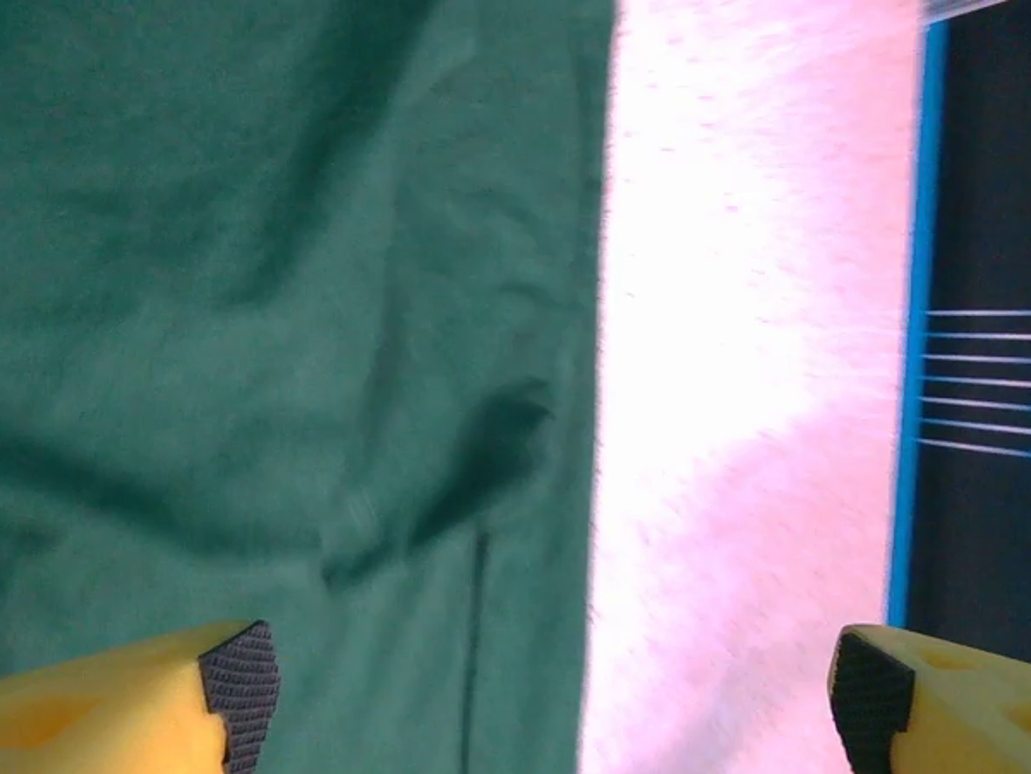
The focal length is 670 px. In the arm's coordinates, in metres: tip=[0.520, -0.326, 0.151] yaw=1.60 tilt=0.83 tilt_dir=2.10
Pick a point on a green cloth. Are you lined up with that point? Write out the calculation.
Green cloth: at (292, 227)
Where the gripper would land if lowered vertically: (226, 490)
Gap right in the image ≈ 0.022 m
Gap up in the image ≈ 0.076 m
Image right, in the arm's axes = (cos(yaw), sin(yaw)) = (cos(1.60), sin(1.60)) = (-0.029, 1.000)
Image up, in the arm's axes = (-sin(yaw), cos(yaw)) = (-1.000, -0.029)
Move = gap right × image right + gap up × image up = 0.022 × (-0.029, 1.000) + 0.076 × (-1.000, -0.029) = (-0.077, 0.020) m
New position = tip + move = (0.520, -0.326) + (-0.077, 0.020) = (0.443, -0.306) m
Distance to move = √((-0.077)² + 0.020²) = 0.080 m
Lined up (within 0.02 m)? 0.080 ≥ 0.02, so no
